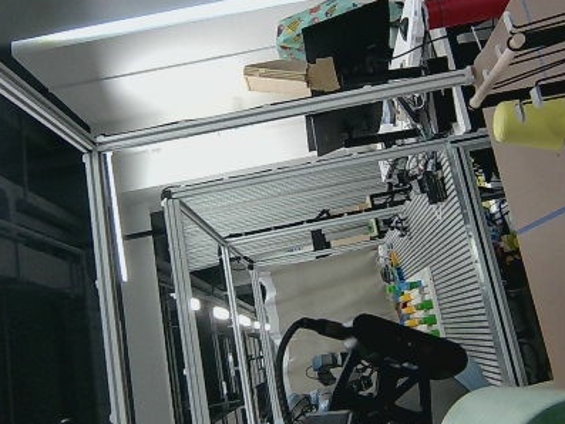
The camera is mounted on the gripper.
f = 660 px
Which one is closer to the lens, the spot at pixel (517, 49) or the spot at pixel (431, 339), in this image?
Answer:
Weighing the spot at pixel (517, 49) against the spot at pixel (431, 339) for camera distance, the nearer is the spot at pixel (431, 339).
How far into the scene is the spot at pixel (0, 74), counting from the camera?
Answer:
The distance between the lens and the spot at pixel (0, 74) is 1.24 metres.
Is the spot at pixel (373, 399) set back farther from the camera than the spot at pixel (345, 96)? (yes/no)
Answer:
no
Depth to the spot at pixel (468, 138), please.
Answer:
The estimated depth of the spot at pixel (468, 138) from the camera is 2.13 metres.
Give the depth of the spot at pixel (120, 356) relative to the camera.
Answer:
In this image, the depth of the spot at pixel (120, 356) is roughly 1.47 metres.
